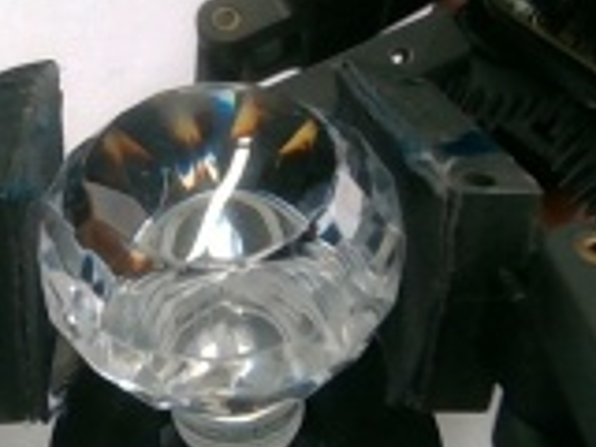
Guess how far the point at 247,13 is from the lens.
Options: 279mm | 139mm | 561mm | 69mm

139mm

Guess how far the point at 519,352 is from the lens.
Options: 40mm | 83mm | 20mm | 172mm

83mm

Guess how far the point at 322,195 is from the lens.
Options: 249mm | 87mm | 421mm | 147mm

87mm

